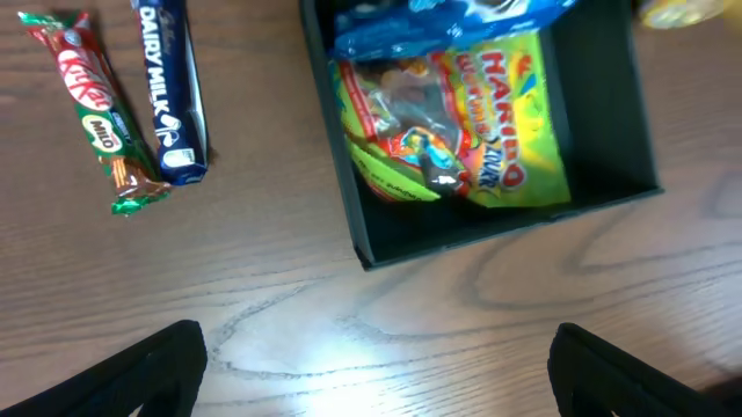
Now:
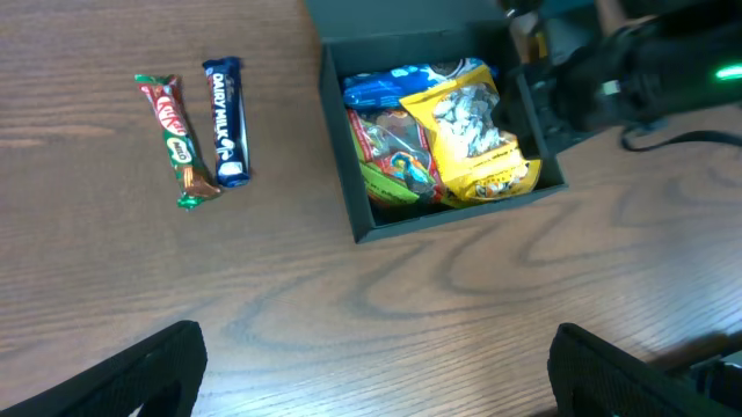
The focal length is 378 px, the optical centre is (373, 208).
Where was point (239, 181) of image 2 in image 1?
[192, 174]
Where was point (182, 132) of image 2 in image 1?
[104, 105]
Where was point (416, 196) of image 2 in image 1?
[436, 195]
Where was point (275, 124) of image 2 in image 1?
[240, 82]
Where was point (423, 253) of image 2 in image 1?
[443, 259]
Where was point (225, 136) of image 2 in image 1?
[165, 110]
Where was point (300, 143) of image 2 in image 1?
[277, 109]
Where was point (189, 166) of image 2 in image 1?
[119, 156]
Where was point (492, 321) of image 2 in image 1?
[525, 342]
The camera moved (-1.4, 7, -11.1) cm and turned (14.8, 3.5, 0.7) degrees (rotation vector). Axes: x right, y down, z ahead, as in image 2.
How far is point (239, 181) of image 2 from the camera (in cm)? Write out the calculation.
Same point in image 1: (192, 174)
Lens distortion: small
Corrected for the turn = (192, 174) rotated by (-14.8, -3.5, -0.7) degrees = (161, 275)
Parallax in y = 275 - 181 = 94 px
Pixels from centre = 275 - 208 = 67 px
Depth = (focal length * move down - pixels from centre * move ahead) / parallax = (378 * 7 - 67 * (-11.1)) / 94 = (2646 - (-743.7)) / 94 = 3389.7 / 94 = 36.1 cm
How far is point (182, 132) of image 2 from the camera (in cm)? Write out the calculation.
Same point in image 1: (104, 105)
Lens distortion: small
Corrected for the turn = (104, 105) rotated by (-14.8, -3.5, -0.7) degrees = (77, 206)
Parallax in x = 77 - 182 = -105 px
Pixels from centre = 77 - 373 = -296 px
Depth = (focal length * move right - pixels from centre * move ahead) / parallax = (378 * (-1.4) - (-296) * (-11.1)) / (-105) = (-529.2 - 3285.6) / (-105) = -3814.8 / (-105) = 36.3 cm
